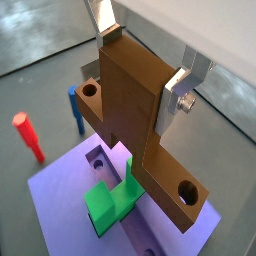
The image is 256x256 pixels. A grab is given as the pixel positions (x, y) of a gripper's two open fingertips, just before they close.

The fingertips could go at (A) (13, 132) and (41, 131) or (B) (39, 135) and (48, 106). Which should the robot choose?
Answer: A

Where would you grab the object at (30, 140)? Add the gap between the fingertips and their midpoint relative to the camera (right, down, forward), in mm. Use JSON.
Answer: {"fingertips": [[15, 142], [38, 125]], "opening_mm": 45, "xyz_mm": [-184, 6, 294]}

